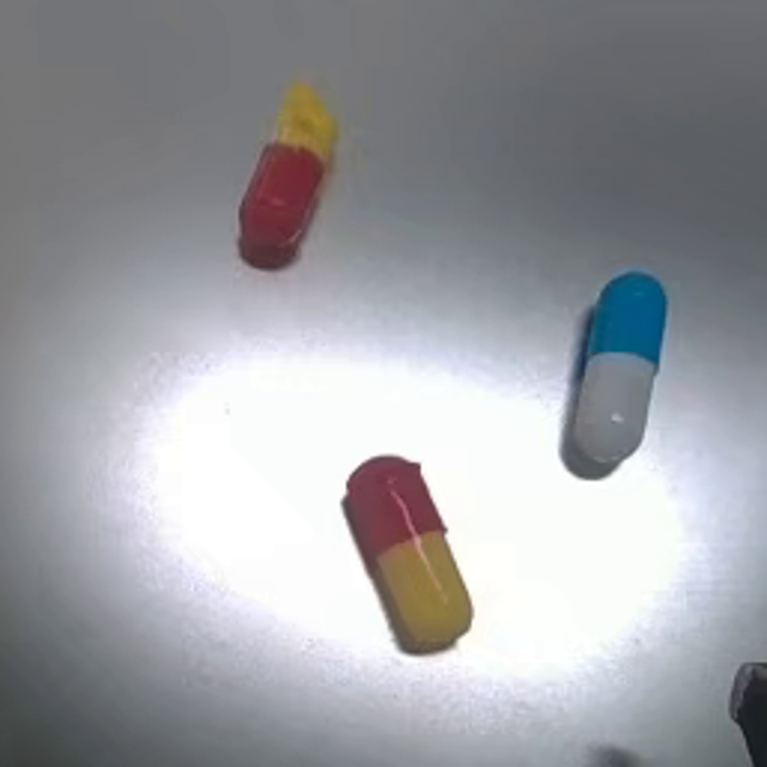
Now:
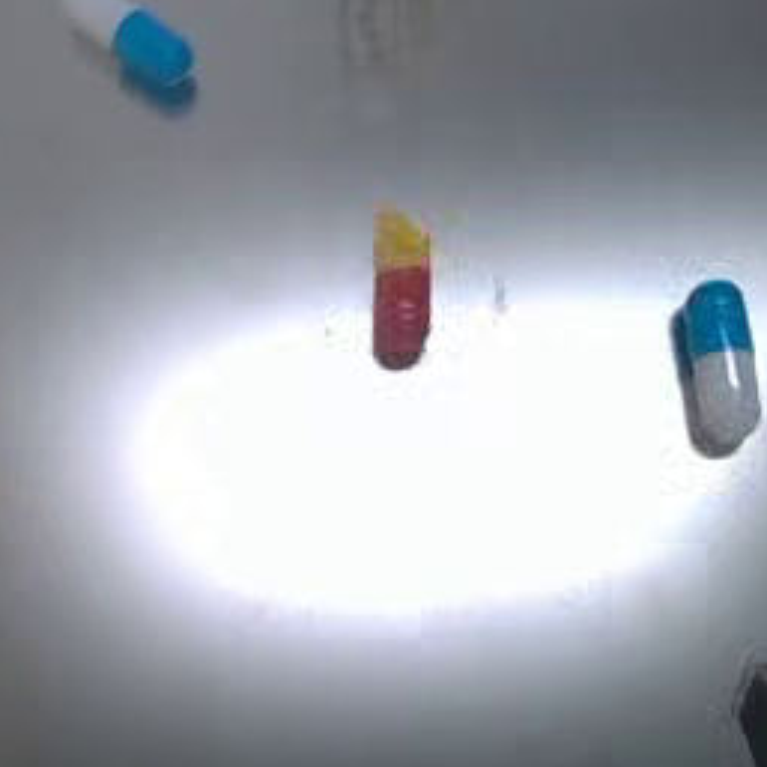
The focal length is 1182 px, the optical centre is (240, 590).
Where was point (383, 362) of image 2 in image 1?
[243, 254]
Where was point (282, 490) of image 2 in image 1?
[81, 368]
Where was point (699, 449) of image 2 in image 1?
[566, 462]
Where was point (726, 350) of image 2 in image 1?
[628, 355]
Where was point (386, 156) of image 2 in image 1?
[336, 43]
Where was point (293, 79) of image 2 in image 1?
out of view
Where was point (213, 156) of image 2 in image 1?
out of view
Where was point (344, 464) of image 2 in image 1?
[162, 361]
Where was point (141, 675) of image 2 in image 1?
out of view
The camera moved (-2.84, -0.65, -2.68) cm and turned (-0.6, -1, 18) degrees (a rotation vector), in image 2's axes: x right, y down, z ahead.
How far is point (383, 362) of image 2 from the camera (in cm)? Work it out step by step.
Match in image 1: (243, 254)
Lens distortion: small
Without the rotation = (243, 254) rotated by (0.6, 1, -18) degrees = (157, 253)
Shift in x = 157 - 383 = -226 px
Pixels from centre = 157 - 240 = -83 px
Depth = (focal length · move right - pixels from centre · move ahead) / shift = (1182 · (-2.84) - (-83) · (-2.68)) / (-226) = (-3356.88 - 222.44) / (-226) = -3579.32 / (-226) = 15.8 cm
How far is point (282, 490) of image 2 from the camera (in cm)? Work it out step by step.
Match in image 1: (81, 368)
Lens distortion: small
Without the rotation = (81, 368) rotated by (0.6, 1, -18) degrees = (39, 413)
Shift in x = 39 - 282 = -243 px
Pixels from centre = 39 - 240 = -201 px
Depth = (focal length · move right - pixels from centre · move ahead) / shift = (1182 · (-2.84) - (-201) · (-2.68)) / (-243) = (-3356.88 - 538.68) / (-243) = -3895.56 / (-243) = 16.0 cm
